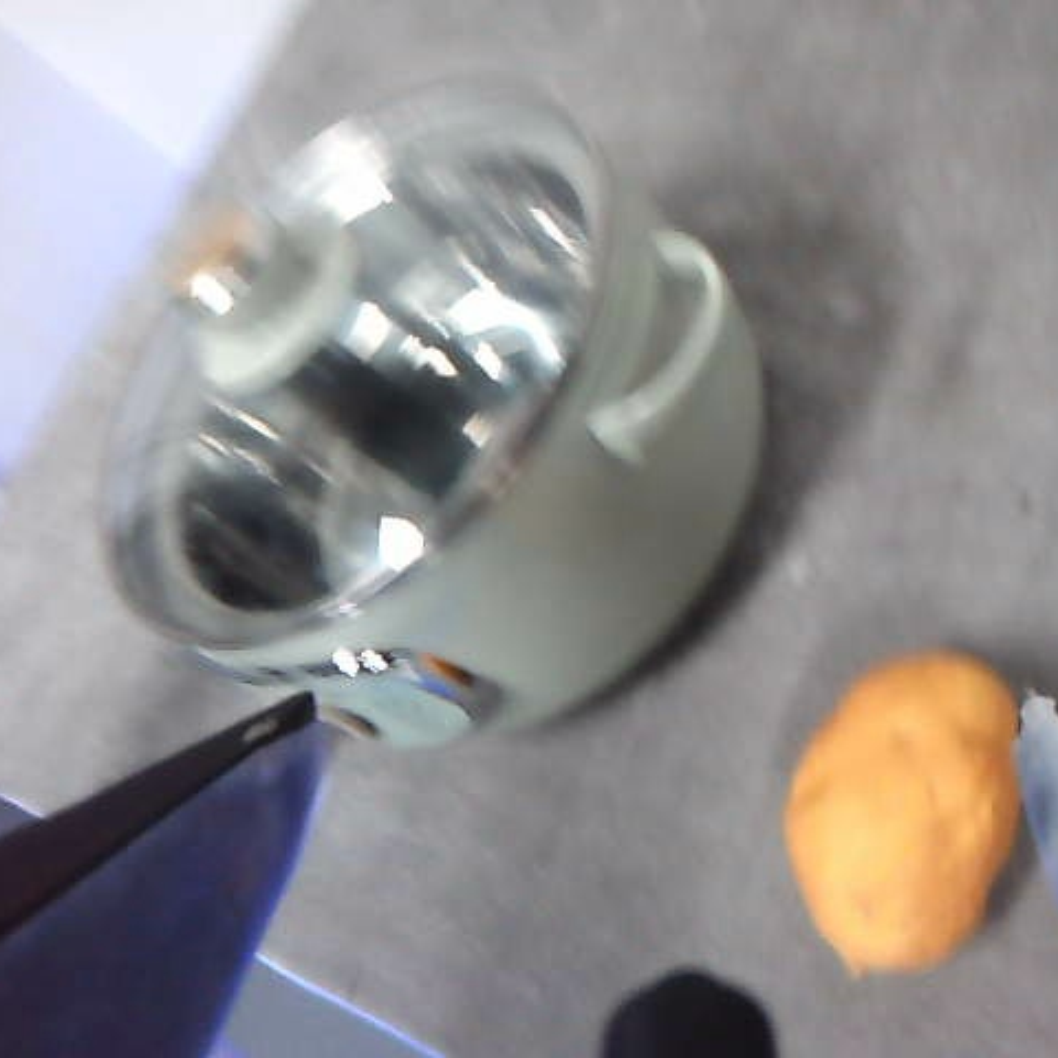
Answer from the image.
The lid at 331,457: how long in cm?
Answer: 23.3 cm
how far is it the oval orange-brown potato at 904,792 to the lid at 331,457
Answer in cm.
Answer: 31.6 cm
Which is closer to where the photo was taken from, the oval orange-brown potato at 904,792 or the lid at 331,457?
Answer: The oval orange-brown potato
